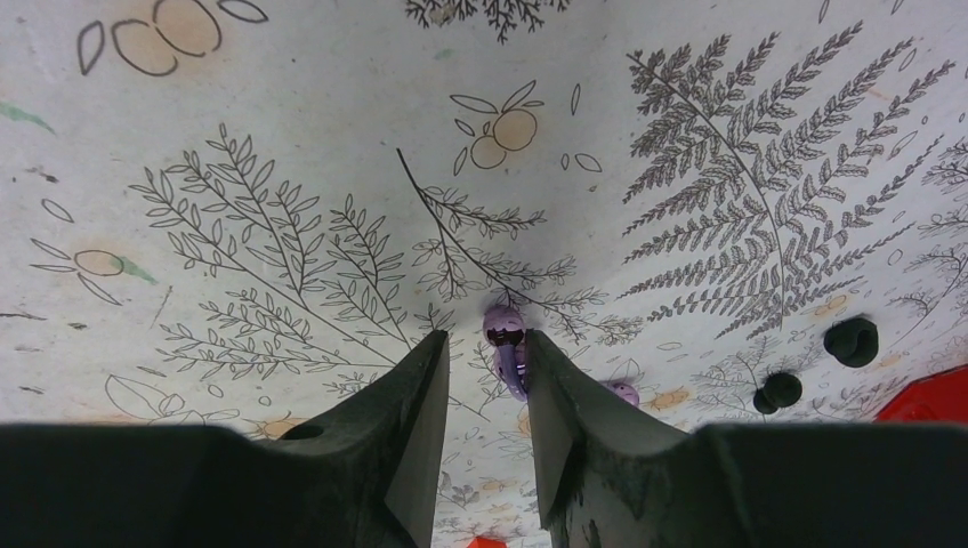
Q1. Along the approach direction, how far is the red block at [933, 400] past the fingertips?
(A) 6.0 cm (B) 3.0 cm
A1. A

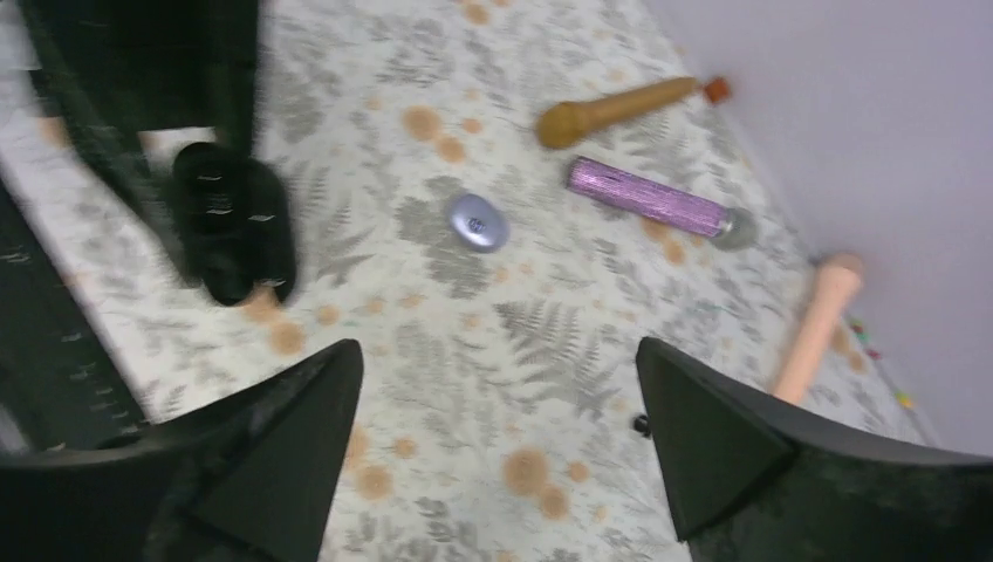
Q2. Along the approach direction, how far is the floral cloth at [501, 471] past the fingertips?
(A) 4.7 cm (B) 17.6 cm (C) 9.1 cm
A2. C

